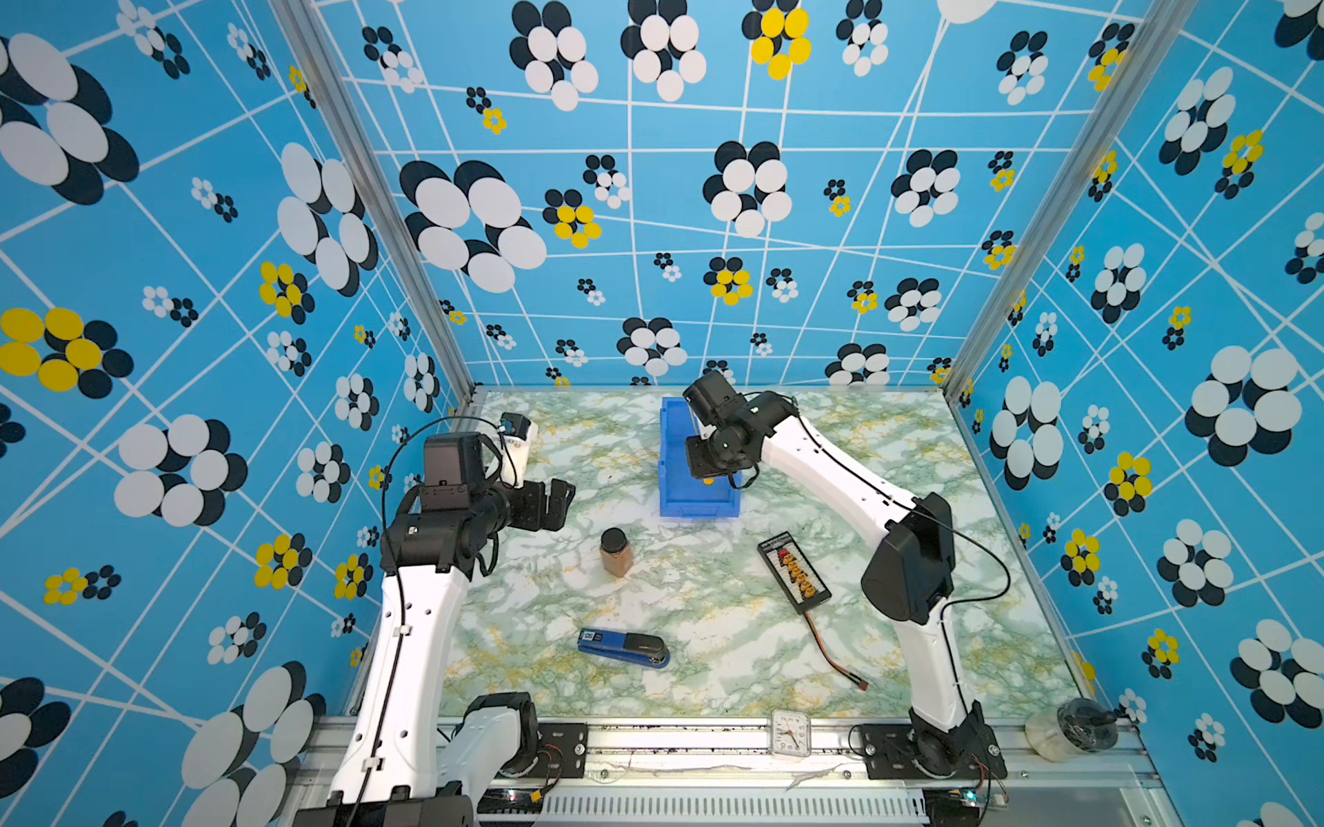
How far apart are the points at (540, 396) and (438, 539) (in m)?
0.767
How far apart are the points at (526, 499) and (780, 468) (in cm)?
32.4
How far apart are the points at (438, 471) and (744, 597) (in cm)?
58.3
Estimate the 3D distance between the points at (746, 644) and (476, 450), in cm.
55.8
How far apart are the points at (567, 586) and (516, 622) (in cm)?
10.4
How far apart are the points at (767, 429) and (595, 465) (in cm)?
55.6
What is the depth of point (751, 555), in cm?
95.7
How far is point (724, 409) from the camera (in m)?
0.693
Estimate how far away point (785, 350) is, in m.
1.192
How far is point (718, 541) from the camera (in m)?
0.973
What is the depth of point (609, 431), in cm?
114.5
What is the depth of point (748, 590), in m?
0.911
